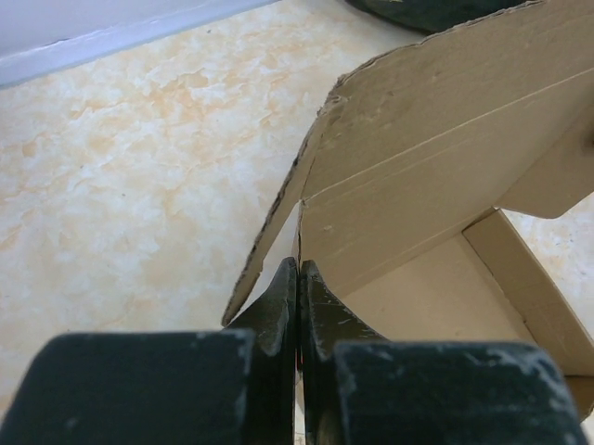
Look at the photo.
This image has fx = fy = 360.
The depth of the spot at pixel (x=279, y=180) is 416 mm.
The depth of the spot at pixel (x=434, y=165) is 202 mm.
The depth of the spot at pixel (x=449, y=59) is 130 mm.
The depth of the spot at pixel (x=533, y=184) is 313 mm.
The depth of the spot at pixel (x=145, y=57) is 452 mm.
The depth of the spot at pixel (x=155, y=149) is 411 mm.
